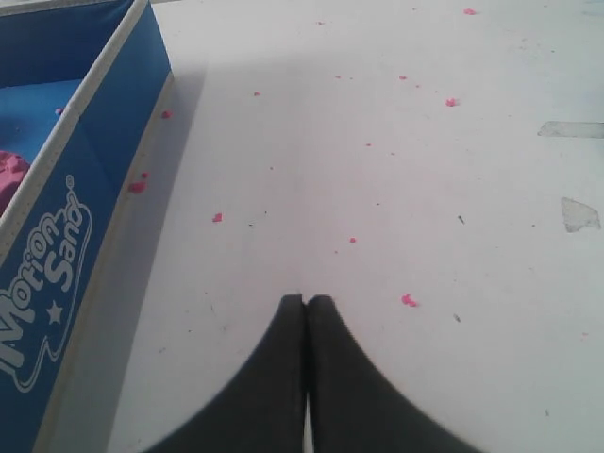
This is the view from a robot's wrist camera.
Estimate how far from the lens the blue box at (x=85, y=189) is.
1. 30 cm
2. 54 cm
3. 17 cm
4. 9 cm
1.
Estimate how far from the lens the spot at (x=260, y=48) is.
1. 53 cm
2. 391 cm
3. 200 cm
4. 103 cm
1.
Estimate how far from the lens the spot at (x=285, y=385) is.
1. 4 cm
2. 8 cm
2.
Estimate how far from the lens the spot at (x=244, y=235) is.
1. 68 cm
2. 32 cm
2.
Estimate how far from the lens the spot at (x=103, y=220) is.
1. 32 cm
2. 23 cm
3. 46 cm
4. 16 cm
1.
